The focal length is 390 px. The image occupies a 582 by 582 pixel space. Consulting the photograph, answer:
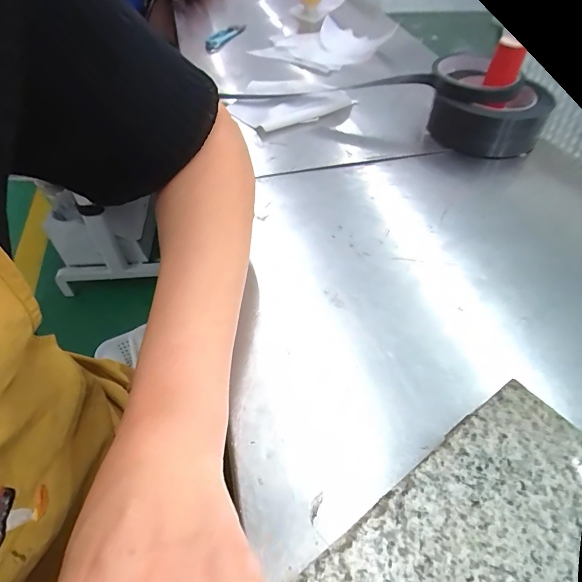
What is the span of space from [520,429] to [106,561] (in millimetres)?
205

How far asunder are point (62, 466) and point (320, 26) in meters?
0.767

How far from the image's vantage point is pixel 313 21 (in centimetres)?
76.2

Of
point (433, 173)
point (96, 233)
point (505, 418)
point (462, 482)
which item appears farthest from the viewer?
point (96, 233)

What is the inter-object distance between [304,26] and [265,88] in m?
0.400

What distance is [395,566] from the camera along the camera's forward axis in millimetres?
173

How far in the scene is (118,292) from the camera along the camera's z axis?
4.083 feet

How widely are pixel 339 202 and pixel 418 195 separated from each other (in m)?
0.096

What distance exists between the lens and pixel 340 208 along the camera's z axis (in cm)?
49.5

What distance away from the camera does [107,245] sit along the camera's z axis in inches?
46.79

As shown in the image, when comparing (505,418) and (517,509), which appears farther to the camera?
(505,418)

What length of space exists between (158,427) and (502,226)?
17.53 inches

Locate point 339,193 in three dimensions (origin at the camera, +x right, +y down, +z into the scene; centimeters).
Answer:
(5.9, -11.9, 47.2)

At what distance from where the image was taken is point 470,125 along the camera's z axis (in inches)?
16.65

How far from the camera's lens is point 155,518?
0.140 meters

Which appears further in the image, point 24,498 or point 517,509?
point 24,498

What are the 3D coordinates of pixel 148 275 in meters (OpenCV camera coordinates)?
(-0.463, -0.051, 1.249)

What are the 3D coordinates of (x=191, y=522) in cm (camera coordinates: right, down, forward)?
(-3.7, 8.6, 14.3)

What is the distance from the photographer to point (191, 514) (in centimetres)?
14.5

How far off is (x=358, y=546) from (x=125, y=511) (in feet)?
0.348

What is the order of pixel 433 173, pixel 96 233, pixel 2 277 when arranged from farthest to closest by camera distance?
pixel 96 233 → pixel 433 173 → pixel 2 277

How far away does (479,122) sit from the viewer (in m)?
0.418

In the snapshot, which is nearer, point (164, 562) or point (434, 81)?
point (164, 562)
